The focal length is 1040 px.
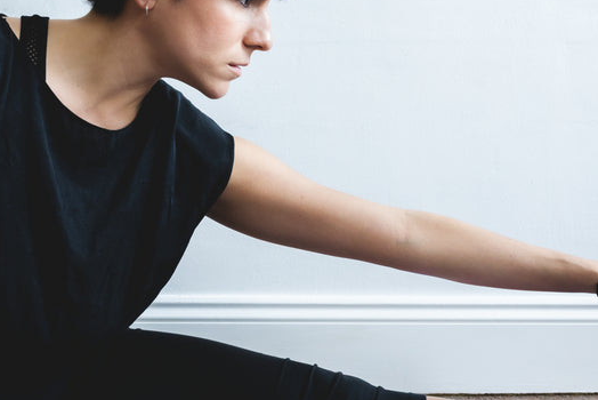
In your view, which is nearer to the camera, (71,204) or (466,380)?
(71,204)

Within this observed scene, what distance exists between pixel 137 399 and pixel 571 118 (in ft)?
3.40

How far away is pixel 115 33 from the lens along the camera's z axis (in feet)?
4.13

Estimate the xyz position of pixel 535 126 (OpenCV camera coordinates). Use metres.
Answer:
(0.45, -0.14, 2.00)

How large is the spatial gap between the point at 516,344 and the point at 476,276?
67cm

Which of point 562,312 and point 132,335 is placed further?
point 562,312

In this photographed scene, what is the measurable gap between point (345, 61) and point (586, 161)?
51 cm

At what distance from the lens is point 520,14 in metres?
1.97

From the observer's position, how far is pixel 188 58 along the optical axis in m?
1.22

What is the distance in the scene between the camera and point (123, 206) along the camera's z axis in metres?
1.30

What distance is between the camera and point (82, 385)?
4.75 feet

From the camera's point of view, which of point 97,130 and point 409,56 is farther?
point 409,56

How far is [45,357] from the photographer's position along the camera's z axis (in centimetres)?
133

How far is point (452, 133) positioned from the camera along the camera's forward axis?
1.99 metres

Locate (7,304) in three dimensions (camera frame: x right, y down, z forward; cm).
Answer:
(-36, 13, 126)

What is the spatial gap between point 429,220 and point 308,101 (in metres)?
0.57

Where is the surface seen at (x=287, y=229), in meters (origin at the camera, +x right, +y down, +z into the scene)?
(-0.02, 0.04, 1.44)

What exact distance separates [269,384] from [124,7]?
1.83 ft

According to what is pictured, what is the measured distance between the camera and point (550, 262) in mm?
1391

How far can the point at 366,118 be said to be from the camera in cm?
196

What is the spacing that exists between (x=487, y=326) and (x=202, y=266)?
0.57m
